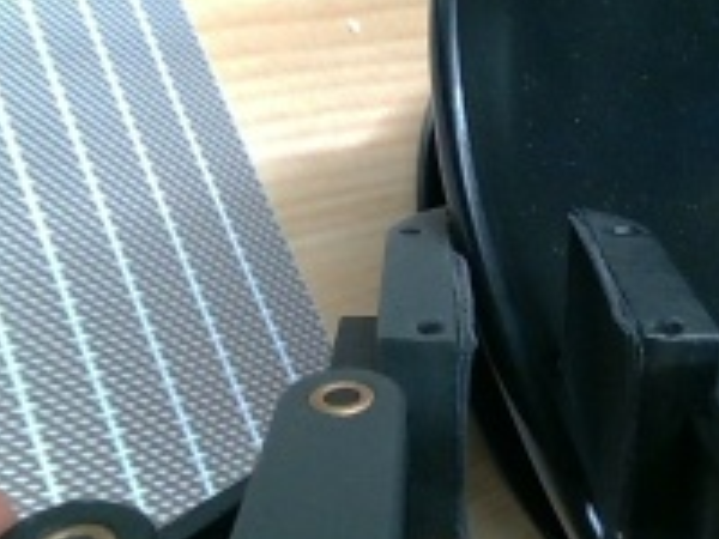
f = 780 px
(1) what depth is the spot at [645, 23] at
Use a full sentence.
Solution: The spot at [645, 23] appears at a camera distance of 177 millimetres.
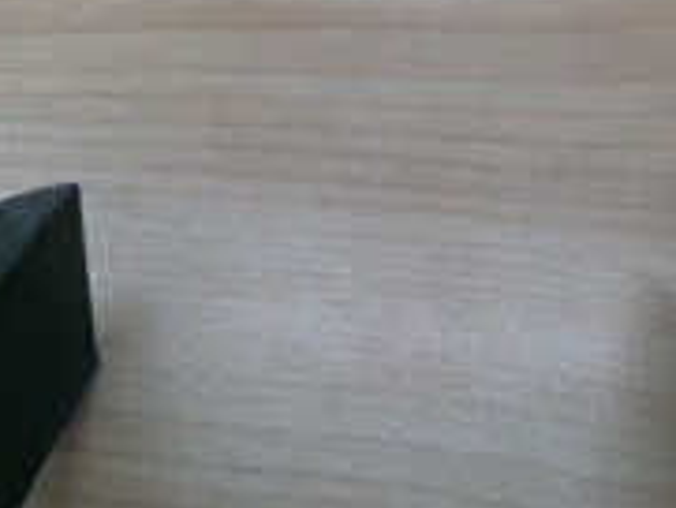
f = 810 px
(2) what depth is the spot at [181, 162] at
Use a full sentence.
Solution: The spot at [181, 162] appears at a camera distance of 116 millimetres.
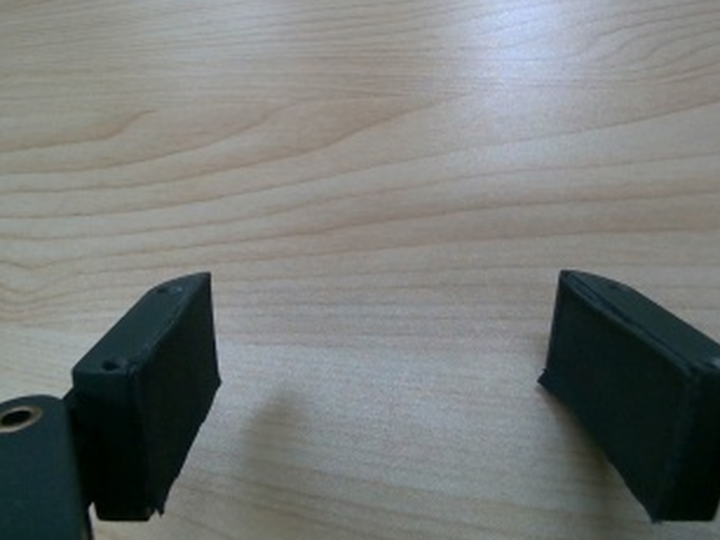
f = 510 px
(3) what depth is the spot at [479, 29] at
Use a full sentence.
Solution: The spot at [479, 29] appears at a camera distance of 172 millimetres.
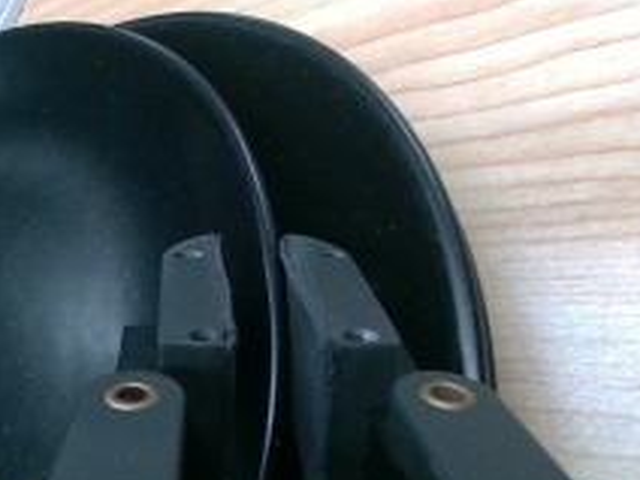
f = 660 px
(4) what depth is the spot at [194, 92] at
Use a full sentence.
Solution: The spot at [194, 92] appears at a camera distance of 130 millimetres.
